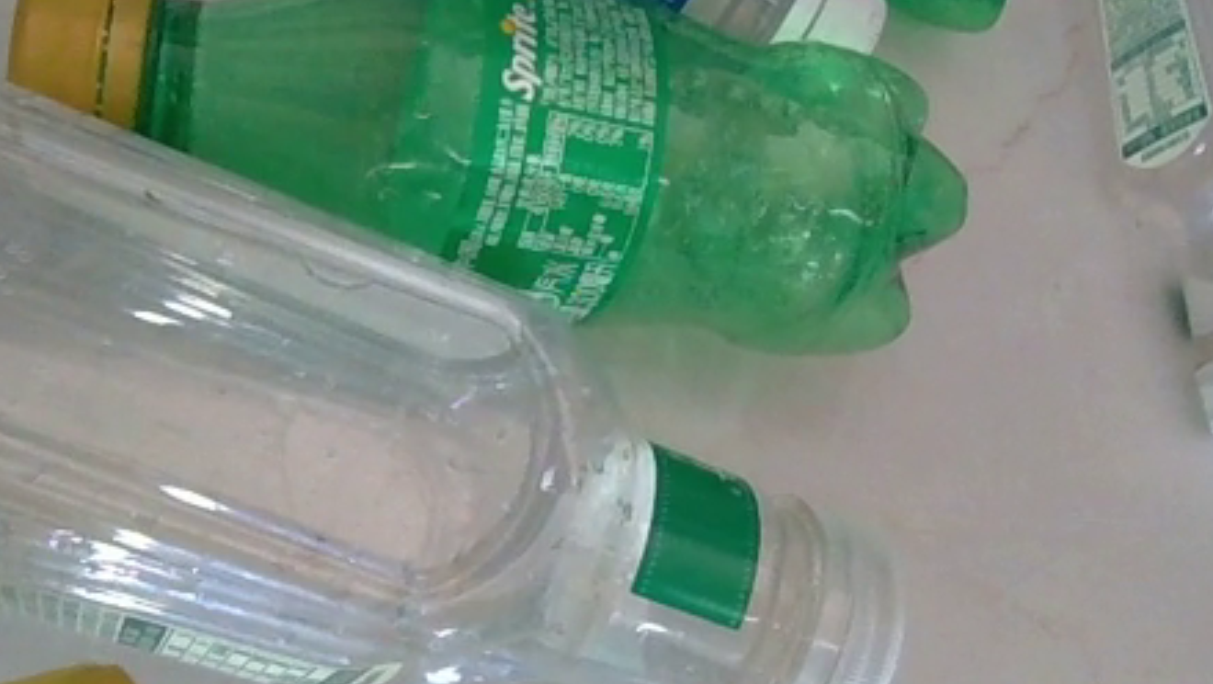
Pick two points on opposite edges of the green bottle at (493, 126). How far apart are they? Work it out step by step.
Actual span ≈ 15.0 cm
Edges: (20, 3), (935, 242)
Apparent span = sqrt((935 - 20)^2 + (242 - 3)^2) = 946 px
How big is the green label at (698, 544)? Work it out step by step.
Actual span ≈ 2.3 cm
Edges: (689, 613), (710, 469)
Apparent span = sqrt((710 - 689)^2 + (613 - 469)^2) = 146 px
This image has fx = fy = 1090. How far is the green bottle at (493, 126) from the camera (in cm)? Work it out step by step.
Depth = focal length * actual span / apparent span = 1090 * 15.0 / 946 = 17.3 cm
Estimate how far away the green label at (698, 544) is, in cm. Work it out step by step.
Depth = focal length * actual span / apparent span = 1090 * 2.3 / 146 = 17.2 cm
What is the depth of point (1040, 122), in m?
0.321
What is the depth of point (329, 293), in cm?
13.9
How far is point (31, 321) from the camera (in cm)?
12.7
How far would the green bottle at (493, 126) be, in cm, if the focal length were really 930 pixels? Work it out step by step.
Depth = focal length * actual span / apparent span = 930 * 15.0 / 946 = 14.7 cm
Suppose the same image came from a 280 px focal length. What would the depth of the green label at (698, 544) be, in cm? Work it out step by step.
Depth = focal length * actual span / apparent span = 280 * 2.3 / 146 = 4.4 cm
